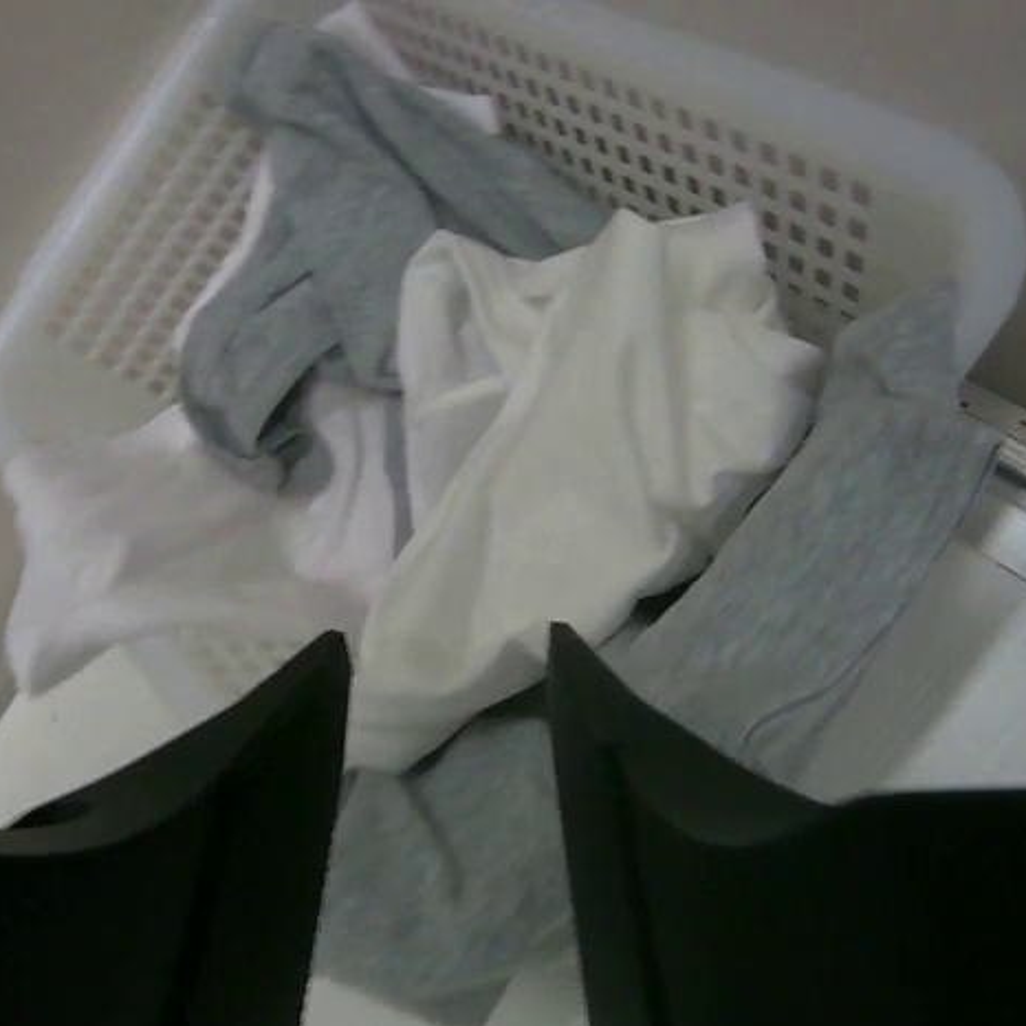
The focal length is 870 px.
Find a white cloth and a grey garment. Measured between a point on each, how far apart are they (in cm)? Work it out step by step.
White cloth: pixel (146, 540), depth ≈ 33.0 cm
Grey garment: pixel (375, 166), depth ≈ 37.2 cm
Gap across the image ≈ 18.1 cm
Depth gap = 37.2 - 33.0 = 4.2 cm
Distance = √(gap across the image² + depth gap²) = √(18.1² + 4.2²) = 18.6 cm
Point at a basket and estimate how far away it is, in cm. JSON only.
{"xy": [659, 122], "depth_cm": 28.3}
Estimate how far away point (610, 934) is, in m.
0.091
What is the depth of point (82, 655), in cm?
30.2
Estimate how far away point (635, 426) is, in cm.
25.1
